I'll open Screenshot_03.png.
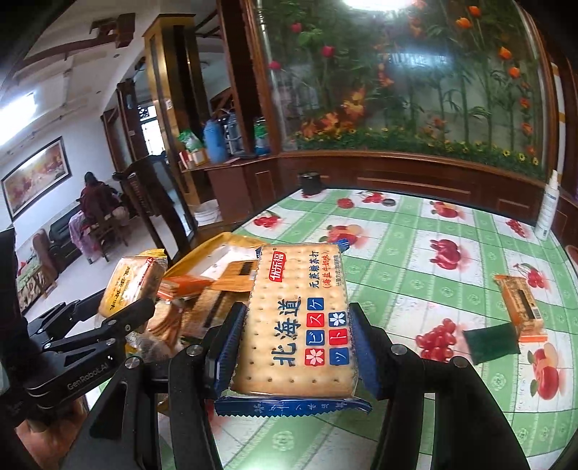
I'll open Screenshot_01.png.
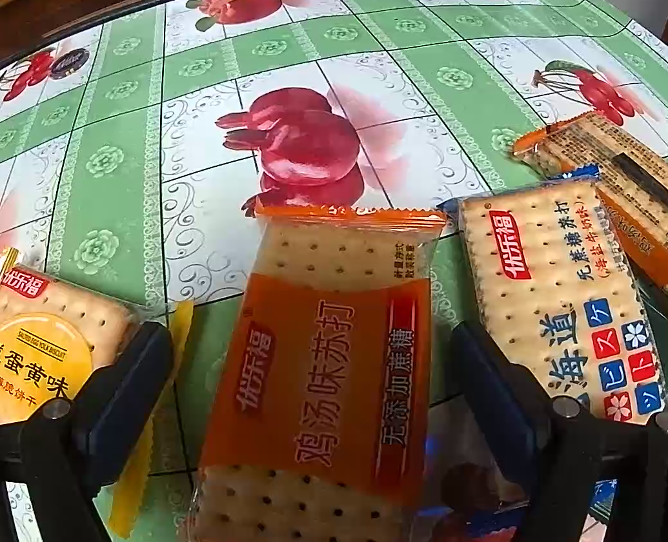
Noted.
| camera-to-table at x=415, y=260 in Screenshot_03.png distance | 33.5 centimeters |
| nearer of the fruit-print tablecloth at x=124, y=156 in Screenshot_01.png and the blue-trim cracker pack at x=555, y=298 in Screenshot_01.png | the blue-trim cracker pack |
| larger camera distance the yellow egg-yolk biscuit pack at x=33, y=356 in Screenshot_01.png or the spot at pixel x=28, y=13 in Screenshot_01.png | the spot at pixel x=28, y=13 in Screenshot_01.png |
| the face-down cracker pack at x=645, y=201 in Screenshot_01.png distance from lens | 12.8 centimeters |
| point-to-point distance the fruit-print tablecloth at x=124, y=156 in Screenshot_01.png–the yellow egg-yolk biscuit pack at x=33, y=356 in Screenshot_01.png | 11.7 centimeters |
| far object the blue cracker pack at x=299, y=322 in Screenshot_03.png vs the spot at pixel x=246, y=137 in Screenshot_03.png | the spot at pixel x=246, y=137 in Screenshot_03.png |
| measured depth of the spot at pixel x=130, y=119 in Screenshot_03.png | 234.7 centimeters |
